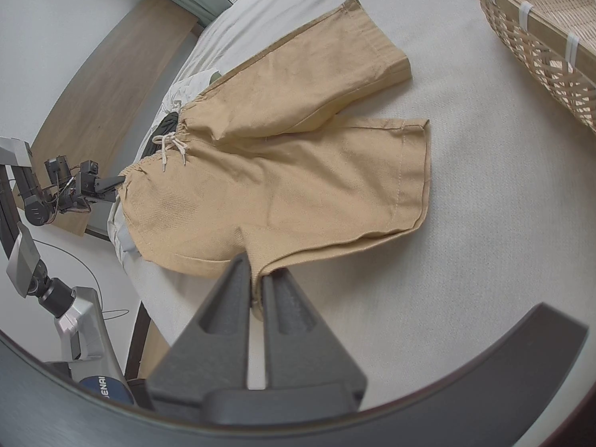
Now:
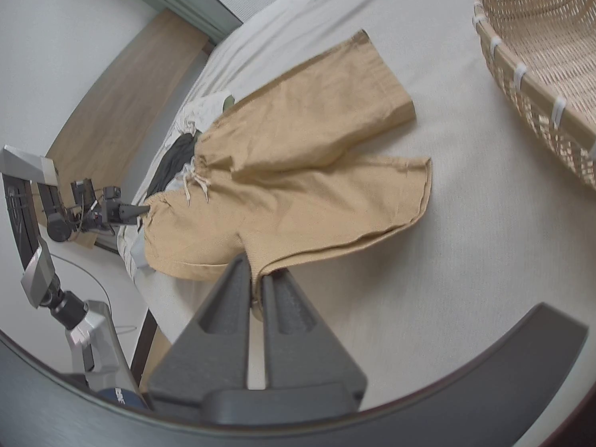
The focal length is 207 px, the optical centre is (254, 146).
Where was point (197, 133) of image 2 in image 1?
[182, 108]
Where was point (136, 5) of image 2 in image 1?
out of view
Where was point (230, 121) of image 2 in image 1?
[215, 92]
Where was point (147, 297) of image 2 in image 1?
[138, 286]
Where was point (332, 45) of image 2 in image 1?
[322, 14]
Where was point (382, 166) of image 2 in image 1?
[375, 129]
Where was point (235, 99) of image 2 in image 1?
[222, 74]
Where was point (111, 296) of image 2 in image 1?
[102, 283]
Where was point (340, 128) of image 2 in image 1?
[328, 89]
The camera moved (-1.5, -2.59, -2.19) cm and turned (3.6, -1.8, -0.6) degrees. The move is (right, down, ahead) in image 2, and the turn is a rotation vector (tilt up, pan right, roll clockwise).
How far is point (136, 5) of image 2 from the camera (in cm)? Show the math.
In image 1: out of view, so can't triangulate
Depth ≈ 116.2 cm
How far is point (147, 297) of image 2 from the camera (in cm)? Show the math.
In image 1: (138, 286)
Lens distortion: too large to triangulate
Depth ≈ 41.7 cm
